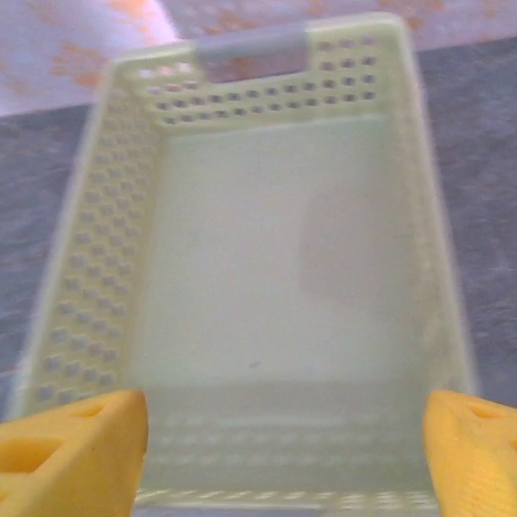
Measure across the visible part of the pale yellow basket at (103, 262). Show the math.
Physical size ≈ 20.9 cm
Edge pixels: (52, 258), (452, 262)
Apparent size = sqrt((452 - 52)^2 + (262 - 258)^2) = 400 px
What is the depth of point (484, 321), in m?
0.27
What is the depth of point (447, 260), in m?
0.20
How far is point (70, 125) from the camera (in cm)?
41.1
